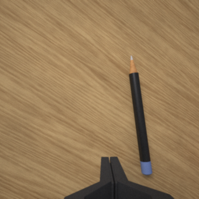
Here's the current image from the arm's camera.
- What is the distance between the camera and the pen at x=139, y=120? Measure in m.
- 0.149 m.
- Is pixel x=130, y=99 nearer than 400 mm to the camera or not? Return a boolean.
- True
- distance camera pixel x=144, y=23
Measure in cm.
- 18.2 cm.
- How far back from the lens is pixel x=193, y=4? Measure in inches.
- 8.6 in.
